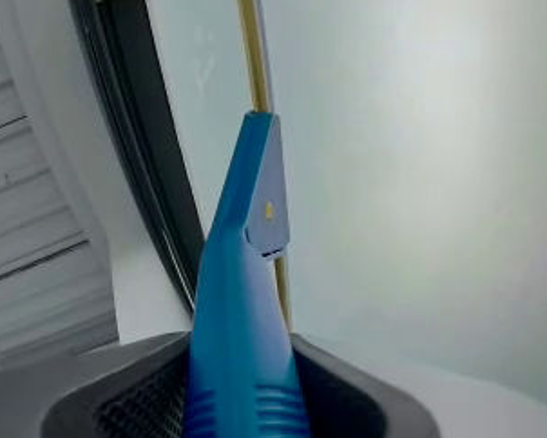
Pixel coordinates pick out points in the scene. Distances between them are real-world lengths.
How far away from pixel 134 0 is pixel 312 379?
0.475 meters

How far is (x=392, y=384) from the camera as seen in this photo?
2.55 inches

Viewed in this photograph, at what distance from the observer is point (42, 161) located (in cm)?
109.5

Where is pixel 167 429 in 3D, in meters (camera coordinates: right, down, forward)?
(-0.033, 0.069, 0.072)

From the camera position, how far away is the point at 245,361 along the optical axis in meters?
0.078

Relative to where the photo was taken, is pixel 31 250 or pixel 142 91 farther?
pixel 31 250

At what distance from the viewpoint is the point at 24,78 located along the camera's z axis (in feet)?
2.434

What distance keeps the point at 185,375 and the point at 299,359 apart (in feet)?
0.126

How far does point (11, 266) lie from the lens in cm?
122.5

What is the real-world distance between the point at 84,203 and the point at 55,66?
0.645 m

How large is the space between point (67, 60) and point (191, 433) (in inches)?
47.26

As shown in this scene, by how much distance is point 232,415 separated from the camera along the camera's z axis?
0.228 ft

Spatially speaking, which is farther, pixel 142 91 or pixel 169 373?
pixel 142 91

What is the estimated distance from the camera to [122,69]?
33.2cm

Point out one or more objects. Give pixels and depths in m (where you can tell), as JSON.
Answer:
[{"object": "glass", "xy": [524, 78]}, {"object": "ribbed blue handle", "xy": [238, 422], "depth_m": 0.068}, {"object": "thin yellowish blade", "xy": [249, 6]}]

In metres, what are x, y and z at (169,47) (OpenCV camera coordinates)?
(-0.134, -0.225, 0.305)

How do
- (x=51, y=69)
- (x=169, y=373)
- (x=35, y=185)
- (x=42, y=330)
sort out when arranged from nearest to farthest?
(x=169, y=373) < (x=51, y=69) < (x=35, y=185) < (x=42, y=330)

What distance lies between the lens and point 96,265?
153.8 cm
